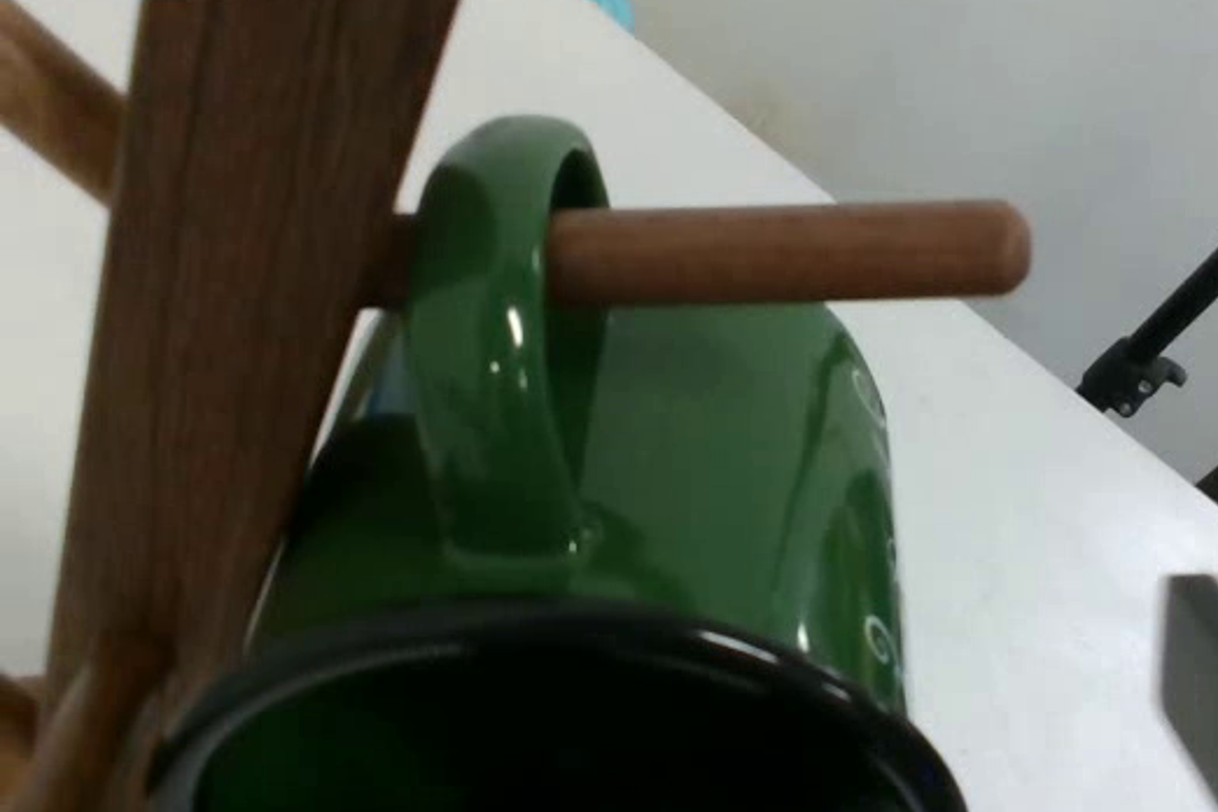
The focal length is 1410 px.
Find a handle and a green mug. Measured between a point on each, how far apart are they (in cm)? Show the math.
Handle: at (474, 313), depth ≈ 13.0 cm
Green mug: at (537, 474), depth ≈ 13.7 cm
Difference in the image plane ≈ 1.6 cm
Depth difference = 13.7 − 13.0 = 0.7 cm
Distance = √(difference in the image plane² + depth difference²) = √(1.6² + 0.7²) = 1.7 cm
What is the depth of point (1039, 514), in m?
0.574
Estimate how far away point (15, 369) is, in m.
0.409
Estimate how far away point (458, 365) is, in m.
0.131
